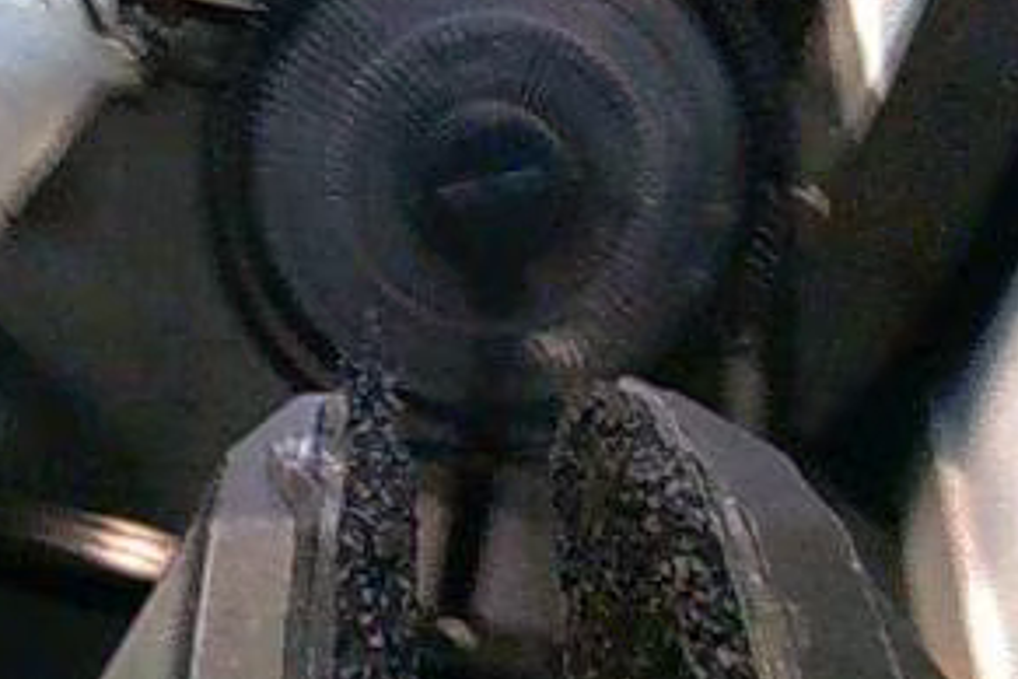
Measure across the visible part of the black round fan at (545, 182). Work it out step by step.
Real span ≈ 29.4 cm
Edge pixels: (252, 56), (730, 263)
Apparent span = √((730 - 252)² + (263 - 56)²) = 521 px
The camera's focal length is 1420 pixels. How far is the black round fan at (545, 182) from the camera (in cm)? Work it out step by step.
Depth = focal length · real span / apparent span = 1420 · 29.4 / 521 = 80.1 cm
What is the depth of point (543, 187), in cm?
79.4
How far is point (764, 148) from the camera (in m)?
0.79
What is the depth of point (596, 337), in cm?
82.2
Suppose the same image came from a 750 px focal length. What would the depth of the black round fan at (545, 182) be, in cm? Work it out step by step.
Depth = focal length · real span / apparent span = 750 · 29.4 / 521 = 42.3 cm
